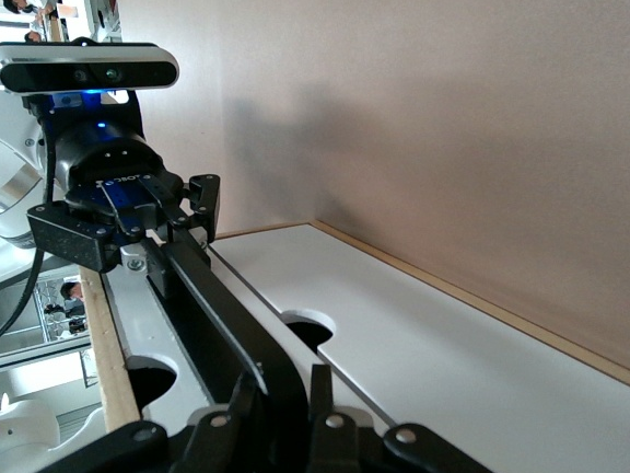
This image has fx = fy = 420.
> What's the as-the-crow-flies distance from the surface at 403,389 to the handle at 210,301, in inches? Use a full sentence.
The straight-line distance between the surface at 403,389 and the handle at 210,301 is 3.2 in.
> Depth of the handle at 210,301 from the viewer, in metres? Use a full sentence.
Seen from the camera, the handle at 210,301 lies at a depth of 0.162 m.
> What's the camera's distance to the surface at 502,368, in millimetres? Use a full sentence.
The surface at 502,368 sits 178 mm from the camera.
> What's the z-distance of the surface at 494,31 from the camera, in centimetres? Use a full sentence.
The surface at 494,31 appears at a camera distance of 21.8 cm.
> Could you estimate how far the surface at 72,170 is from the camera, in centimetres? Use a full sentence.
The surface at 72,170 has a depth from the camera of 26.7 cm.
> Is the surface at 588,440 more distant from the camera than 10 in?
no
